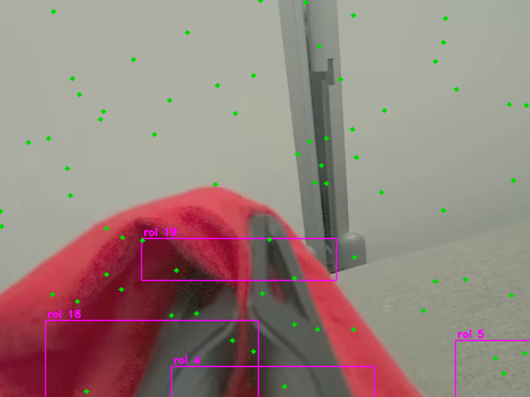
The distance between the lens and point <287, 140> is 74.6 centimeters.
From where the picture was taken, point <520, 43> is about 77.6 centimeters away.
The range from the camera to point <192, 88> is 67.8 centimeters.
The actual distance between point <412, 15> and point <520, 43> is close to 17.3 centimeters.
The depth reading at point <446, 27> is 74.0 centimeters.
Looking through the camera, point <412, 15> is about 72.1 centimeters away.
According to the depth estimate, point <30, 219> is 67.7 centimeters from the camera.
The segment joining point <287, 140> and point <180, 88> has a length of 16.2 centimeters.
